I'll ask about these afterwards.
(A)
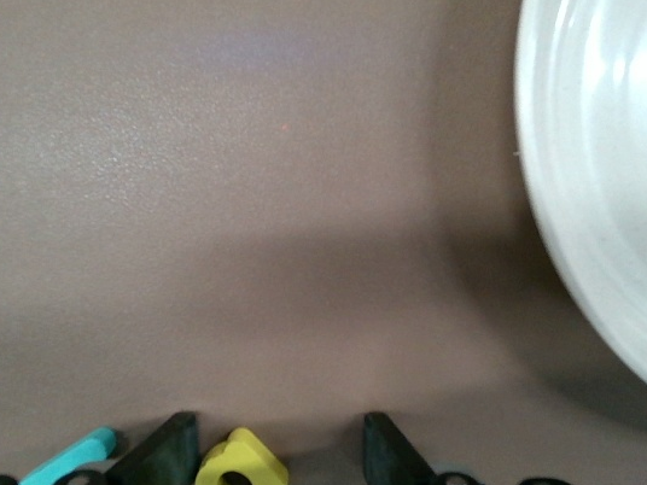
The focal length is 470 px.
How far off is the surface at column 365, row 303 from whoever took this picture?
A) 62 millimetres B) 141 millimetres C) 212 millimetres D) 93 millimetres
B) 141 millimetres
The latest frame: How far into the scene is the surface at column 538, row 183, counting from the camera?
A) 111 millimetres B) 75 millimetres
A) 111 millimetres
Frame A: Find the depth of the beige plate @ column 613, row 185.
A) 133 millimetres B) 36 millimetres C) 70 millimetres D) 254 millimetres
A) 133 millimetres
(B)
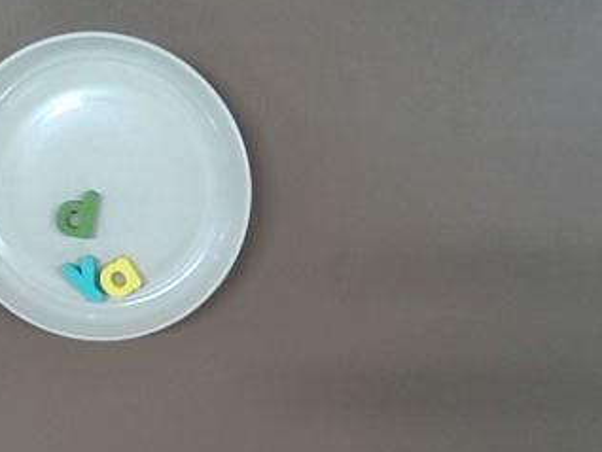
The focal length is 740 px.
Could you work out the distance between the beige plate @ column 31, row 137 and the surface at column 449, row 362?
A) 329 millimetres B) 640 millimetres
A) 329 millimetres
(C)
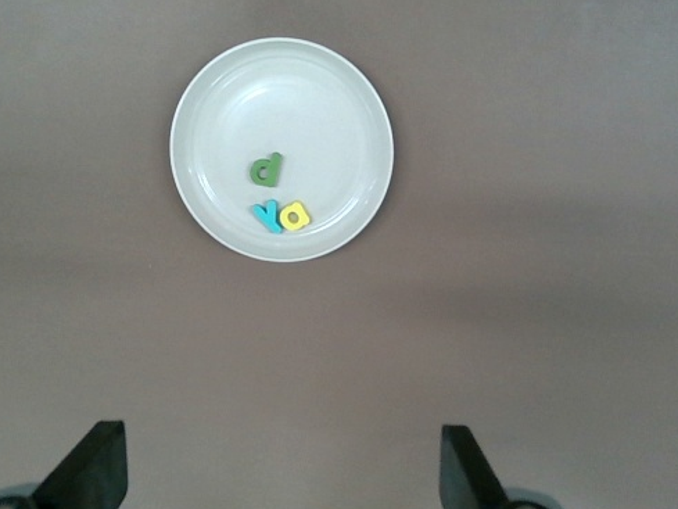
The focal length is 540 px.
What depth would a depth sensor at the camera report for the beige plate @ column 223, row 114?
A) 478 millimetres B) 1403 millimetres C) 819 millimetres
A) 478 millimetres
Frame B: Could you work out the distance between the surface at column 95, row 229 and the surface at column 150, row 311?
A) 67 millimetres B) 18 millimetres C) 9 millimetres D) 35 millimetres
A) 67 millimetres
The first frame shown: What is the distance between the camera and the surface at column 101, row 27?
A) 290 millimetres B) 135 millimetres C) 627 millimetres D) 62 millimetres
B) 135 millimetres
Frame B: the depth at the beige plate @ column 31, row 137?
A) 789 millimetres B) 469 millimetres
B) 469 millimetres
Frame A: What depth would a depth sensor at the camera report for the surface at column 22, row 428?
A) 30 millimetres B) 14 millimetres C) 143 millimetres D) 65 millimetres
C) 143 millimetres
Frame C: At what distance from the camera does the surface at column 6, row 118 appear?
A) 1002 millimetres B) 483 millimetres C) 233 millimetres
B) 483 millimetres
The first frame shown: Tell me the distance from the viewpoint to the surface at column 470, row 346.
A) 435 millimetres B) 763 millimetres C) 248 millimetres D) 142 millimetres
D) 142 millimetres
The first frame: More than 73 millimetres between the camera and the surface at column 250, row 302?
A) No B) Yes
B) Yes
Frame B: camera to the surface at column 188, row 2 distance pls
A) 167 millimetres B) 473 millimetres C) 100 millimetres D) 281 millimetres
B) 473 millimetres
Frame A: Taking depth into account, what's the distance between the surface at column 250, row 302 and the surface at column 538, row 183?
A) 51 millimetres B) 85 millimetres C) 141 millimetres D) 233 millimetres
B) 85 millimetres
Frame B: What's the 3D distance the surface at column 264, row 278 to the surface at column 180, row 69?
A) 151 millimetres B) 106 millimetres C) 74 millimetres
A) 151 millimetres
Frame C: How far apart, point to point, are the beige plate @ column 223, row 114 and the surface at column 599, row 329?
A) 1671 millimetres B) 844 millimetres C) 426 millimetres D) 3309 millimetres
C) 426 millimetres
